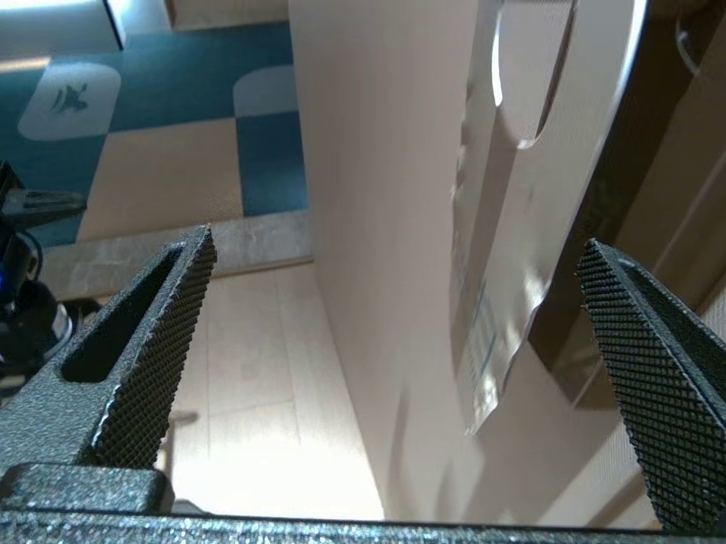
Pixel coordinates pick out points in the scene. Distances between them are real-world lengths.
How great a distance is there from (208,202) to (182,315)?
1605 millimetres

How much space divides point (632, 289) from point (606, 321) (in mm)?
10

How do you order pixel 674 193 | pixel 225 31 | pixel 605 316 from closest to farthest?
pixel 605 316, pixel 674 193, pixel 225 31

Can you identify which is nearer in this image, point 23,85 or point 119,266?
point 119,266

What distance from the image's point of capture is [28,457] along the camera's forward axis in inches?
2.55

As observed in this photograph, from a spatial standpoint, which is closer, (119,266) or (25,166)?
(119,266)

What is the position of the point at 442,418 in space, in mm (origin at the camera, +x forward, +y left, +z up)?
(406, -65, -121)

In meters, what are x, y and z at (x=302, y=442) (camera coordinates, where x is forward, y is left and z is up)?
(1.053, 0.131, -0.368)

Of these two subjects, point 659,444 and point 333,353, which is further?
point 333,353

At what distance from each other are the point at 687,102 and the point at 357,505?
967mm

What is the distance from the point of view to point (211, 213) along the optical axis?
5.180ft

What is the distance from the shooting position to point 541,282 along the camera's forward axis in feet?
0.382

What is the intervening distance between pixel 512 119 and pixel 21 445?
132 millimetres

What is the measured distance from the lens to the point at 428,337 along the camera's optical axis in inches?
15.76

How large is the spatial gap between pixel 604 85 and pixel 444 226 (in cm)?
22.8

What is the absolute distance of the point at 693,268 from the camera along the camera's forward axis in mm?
140

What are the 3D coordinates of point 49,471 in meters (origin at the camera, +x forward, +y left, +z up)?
(0.061, 0.040, -0.025)

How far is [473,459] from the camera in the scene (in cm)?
34.4

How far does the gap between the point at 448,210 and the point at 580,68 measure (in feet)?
0.682

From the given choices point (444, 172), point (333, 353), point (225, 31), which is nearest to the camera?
point (444, 172)

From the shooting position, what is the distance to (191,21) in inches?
107.50

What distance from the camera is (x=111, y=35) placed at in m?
2.540

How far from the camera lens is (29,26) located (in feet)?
7.991
